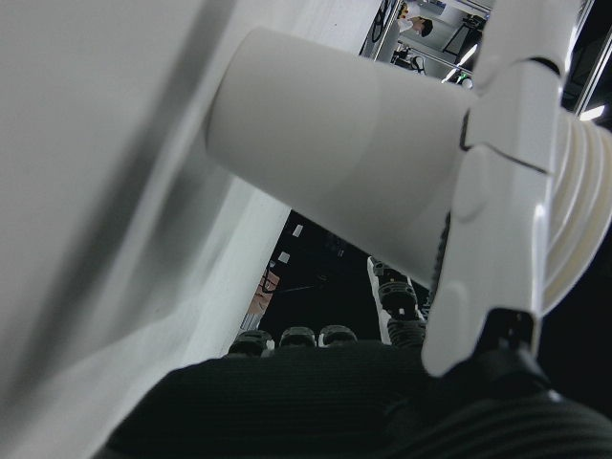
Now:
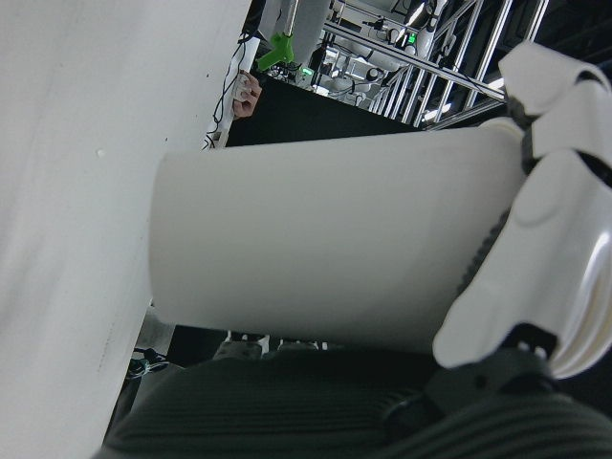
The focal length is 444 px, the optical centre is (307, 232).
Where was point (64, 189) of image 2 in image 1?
[250, 219]
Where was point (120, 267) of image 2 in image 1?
[246, 283]
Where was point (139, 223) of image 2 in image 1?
[263, 247]
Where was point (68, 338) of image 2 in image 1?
[212, 339]
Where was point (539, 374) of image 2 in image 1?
on the gripper
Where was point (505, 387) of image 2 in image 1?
on the gripper
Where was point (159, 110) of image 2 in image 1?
hidden
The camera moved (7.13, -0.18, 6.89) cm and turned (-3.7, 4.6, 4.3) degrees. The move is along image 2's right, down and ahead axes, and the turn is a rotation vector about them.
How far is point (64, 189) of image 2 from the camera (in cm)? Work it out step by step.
Match in image 1: (250, 219)
Lens distortion: small
Without the rotation = (250, 219) rotated by (3.7, -4.6, -4.3) degrees = (211, 196)
Disparity in x = 211 − 64 = 147 px
Pixels from centre = 211 − 307 = -96 px
Depth = (focal length × move right − pixels from centre × move ahead) ÷ disparity = (444 × 7.13 − (-96) × 6.89) ÷ 147 = (3165.72 − (-661.44)) ÷ 147 = 3827.16 ÷ 147 = 26.0 cm
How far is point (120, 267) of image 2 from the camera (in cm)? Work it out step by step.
Match in image 1: (246, 283)
Lens distortion: small
Without the rotation = (246, 283) rotated by (3.7, -4.6, -4.3) degrees = (213, 260)
Disparity in x = 213 − 120 = 93 px
Pixels from centre = 213 − 307 = -94 px
Depth = (focal length × move right − pixels from centre × move ahead) ÷ disparity = (444 × 7.13 − (-94) × 6.89) ÷ 93 = (3165.72 − (-647.66)) ÷ 93 = 3813.38 ÷ 93 = 41.0 cm
